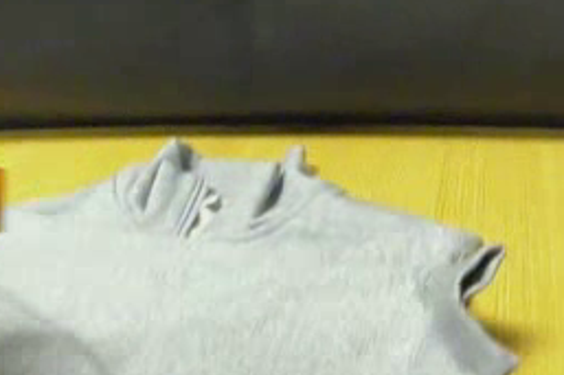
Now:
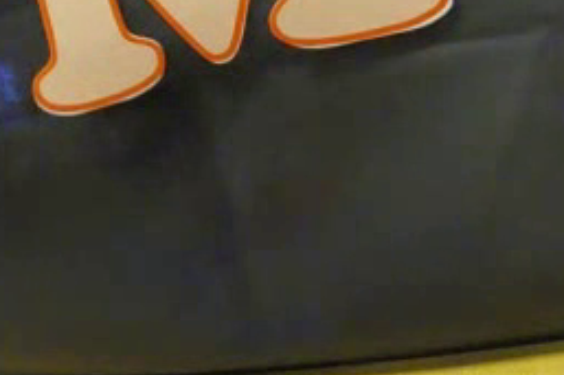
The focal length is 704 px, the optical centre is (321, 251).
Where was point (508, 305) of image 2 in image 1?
[517, 82]
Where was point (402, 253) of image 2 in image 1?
[413, 10]
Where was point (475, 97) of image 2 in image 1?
out of view
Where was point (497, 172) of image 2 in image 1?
out of view
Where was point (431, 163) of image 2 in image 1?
out of view
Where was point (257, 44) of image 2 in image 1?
out of view
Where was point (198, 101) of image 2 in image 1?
out of view
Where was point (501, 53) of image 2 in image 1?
out of view
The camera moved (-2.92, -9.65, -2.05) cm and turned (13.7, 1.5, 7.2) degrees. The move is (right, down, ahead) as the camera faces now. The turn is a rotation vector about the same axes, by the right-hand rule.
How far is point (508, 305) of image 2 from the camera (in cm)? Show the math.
In image 1: (517, 82)
Lens distortion: too large to triangulate
Depth ≈ 61.0 cm
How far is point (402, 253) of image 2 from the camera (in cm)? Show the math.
In image 1: (413, 10)
Lens distortion: too large to triangulate
Depth ≈ 60.1 cm
